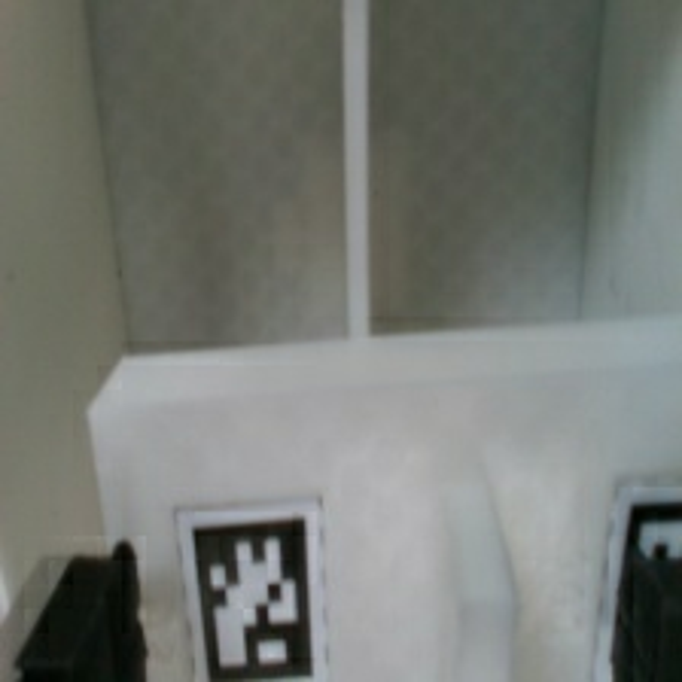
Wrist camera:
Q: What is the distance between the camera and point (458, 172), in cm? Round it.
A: 12 cm.
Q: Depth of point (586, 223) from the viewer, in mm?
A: 125 mm.
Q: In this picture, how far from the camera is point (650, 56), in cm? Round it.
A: 10 cm.
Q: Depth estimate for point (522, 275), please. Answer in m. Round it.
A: 0.13 m.
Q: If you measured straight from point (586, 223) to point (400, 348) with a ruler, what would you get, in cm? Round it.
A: 7 cm.
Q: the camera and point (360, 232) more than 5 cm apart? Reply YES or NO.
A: YES.
